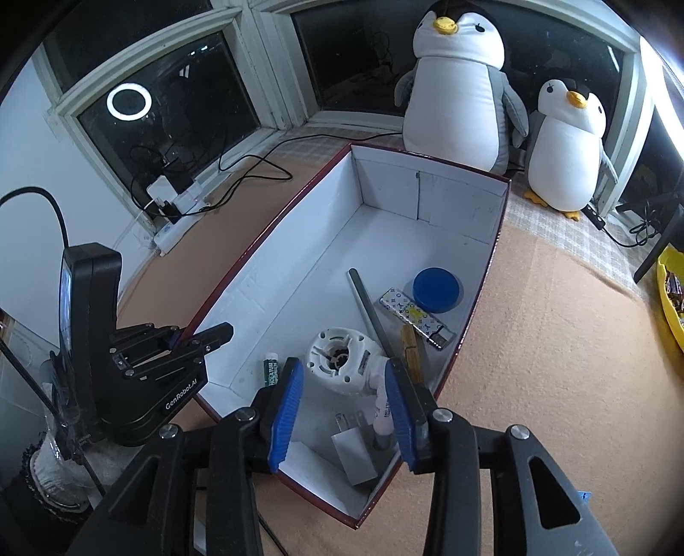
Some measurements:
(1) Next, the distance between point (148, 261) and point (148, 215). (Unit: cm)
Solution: Going straight from point (148, 261) to point (148, 215) covers 9.2 centimetres.
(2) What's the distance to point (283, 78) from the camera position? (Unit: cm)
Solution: Point (283, 78) lies at roughly 45.0 centimetres from the camera.
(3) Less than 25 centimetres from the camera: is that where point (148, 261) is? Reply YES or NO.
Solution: NO
